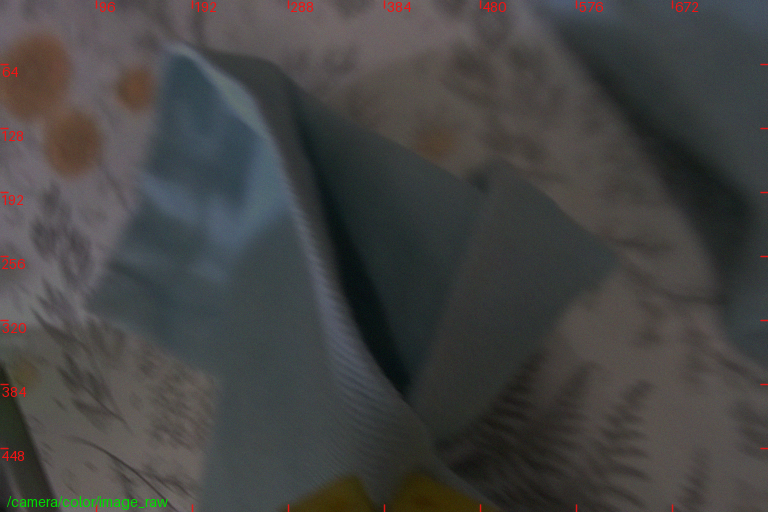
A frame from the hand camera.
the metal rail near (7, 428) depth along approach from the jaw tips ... 11 cm
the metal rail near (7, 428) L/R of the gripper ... Left
